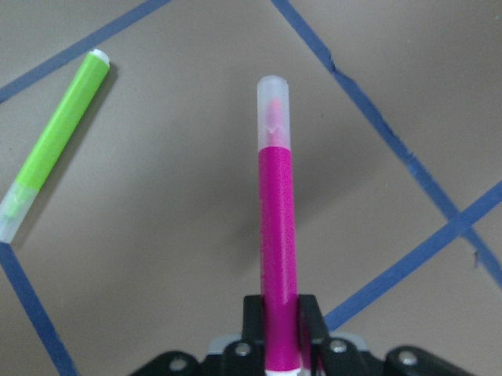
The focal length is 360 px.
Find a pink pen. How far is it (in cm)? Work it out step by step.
Location: (279, 291)
Endpoints: (260, 226), (294, 225)
Apparent size = √((294 - 260)² + (226 - 225)²) = 34 px
True size ≈ 1.5 cm
Depth = focal length · true size / apparent size = 360 · 1.5 / 34 = 15.9 cm
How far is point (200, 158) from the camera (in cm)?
23.3
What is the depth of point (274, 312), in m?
0.144
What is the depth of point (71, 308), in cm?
21.6
